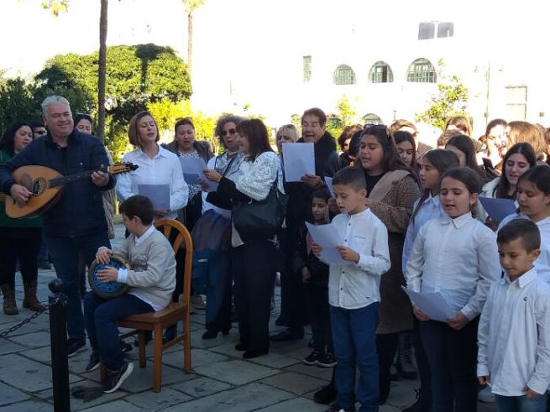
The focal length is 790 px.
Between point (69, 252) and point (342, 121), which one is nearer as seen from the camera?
point (69, 252)

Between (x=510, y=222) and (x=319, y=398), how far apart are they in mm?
1952

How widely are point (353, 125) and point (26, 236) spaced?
10.9 ft

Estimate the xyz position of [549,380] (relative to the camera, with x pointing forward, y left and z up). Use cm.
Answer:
(343, -120, -76)

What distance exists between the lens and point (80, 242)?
591 centimetres

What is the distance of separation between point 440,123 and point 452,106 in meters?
1.32

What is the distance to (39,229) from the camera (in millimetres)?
7415

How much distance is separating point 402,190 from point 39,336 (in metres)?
3.52

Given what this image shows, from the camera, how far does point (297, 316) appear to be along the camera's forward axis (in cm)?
636

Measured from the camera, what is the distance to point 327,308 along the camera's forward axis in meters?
5.63

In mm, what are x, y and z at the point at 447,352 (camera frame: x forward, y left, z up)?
(4103, -904, -768)

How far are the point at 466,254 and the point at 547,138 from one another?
296cm

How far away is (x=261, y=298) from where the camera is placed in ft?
19.1

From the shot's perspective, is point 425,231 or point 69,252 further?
point 69,252

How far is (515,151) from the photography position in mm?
4798

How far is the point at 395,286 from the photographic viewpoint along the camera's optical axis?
4.68 metres

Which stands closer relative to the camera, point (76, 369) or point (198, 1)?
point (76, 369)

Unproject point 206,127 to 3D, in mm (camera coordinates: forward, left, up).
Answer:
(28894, 2481, 2839)

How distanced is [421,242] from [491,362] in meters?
0.81

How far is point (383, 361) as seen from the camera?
4762 millimetres

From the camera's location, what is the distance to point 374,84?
42.6 m

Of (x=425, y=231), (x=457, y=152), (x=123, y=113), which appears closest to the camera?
(x=425, y=231)

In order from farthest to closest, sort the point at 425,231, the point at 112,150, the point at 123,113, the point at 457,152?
the point at 123,113 > the point at 112,150 > the point at 457,152 > the point at 425,231
